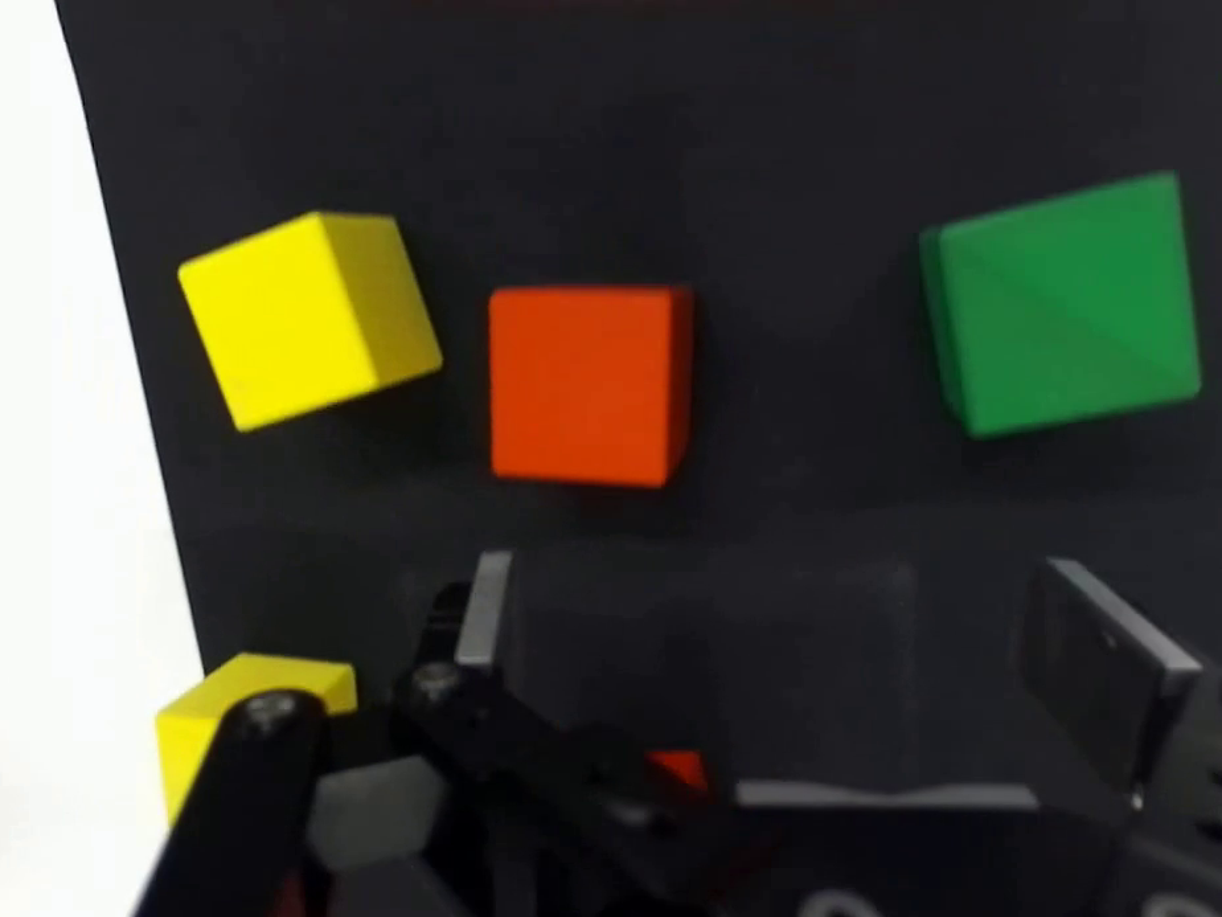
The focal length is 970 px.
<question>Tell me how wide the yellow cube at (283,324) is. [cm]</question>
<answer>6.6 centimetres</answer>
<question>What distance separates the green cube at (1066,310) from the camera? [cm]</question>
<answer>22.2 centimetres</answer>
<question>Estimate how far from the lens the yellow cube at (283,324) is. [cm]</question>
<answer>27.1 centimetres</answer>
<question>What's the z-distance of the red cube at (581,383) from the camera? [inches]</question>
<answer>10.0 inches</answer>
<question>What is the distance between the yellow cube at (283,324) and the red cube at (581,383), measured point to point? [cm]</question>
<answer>8.7 centimetres</answer>
